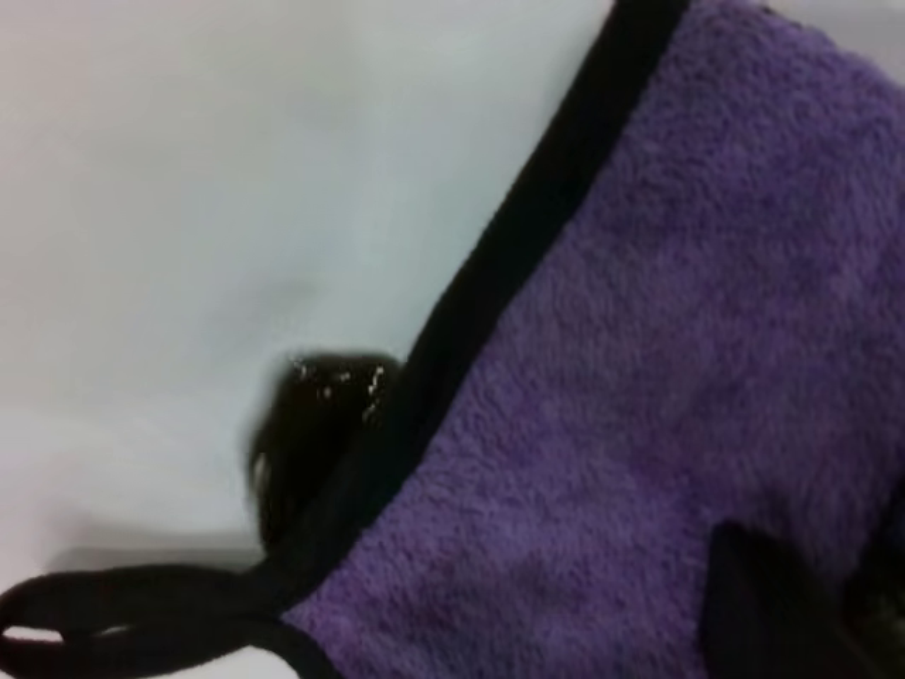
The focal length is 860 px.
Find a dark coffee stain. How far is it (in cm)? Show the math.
Position in the image: (321, 425)
Opposite edges: (256, 514), (357, 353)
Apparent size = √((357 − 256)² + (514 − 353)²) = 190 px
True size ≈ 3.2 cm
Distance = focal length × true size ÷ apparent size = 860 × 3.2 ÷ 190 = 14.5 cm
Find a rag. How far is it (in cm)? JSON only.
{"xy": [637, 396], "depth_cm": 13.5}
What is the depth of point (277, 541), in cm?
14.5
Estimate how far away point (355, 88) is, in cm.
12.7
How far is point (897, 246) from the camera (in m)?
0.121
